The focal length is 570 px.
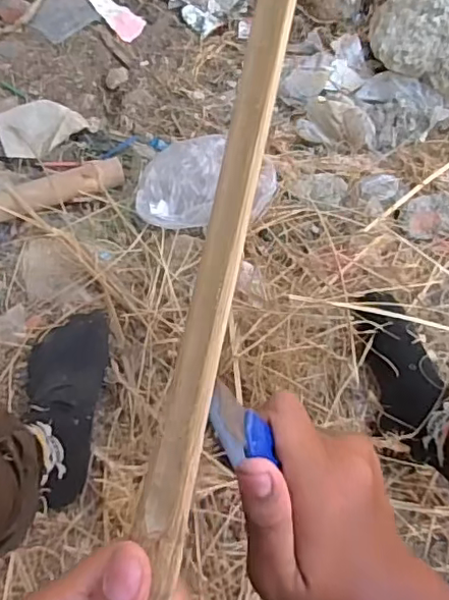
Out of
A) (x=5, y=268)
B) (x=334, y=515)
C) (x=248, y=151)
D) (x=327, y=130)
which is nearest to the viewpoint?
(x=248, y=151)

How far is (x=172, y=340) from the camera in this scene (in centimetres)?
80.6

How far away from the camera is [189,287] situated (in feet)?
2.810

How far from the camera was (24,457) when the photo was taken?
0.563 metres

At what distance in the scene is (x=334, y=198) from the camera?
957 millimetres

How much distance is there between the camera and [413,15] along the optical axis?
39.06 inches

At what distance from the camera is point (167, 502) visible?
0.234 metres

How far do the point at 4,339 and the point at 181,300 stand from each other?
0.849ft

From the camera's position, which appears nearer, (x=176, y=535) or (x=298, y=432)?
(x=176, y=535)

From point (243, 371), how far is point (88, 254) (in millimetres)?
300

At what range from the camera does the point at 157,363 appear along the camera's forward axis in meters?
0.801

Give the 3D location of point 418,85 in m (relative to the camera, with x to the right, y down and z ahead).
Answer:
(0.362, -0.398, 1.021)

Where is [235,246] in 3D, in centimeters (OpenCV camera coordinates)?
(0.4, -2.2, 22.8)

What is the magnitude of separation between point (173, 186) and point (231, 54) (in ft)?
1.361

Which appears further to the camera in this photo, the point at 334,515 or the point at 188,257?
the point at 188,257

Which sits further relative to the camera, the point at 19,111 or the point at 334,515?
the point at 19,111

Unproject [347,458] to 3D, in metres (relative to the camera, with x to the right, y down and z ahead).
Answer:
(0.060, 0.076, 0.292)

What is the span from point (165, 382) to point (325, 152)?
0.503 meters

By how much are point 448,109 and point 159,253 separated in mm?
586

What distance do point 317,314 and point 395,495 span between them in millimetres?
250

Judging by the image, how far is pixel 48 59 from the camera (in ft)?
3.593

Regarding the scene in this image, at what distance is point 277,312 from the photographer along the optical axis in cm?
80.4

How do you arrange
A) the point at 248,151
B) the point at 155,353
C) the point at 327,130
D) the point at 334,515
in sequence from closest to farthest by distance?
1. the point at 248,151
2. the point at 334,515
3. the point at 155,353
4. the point at 327,130
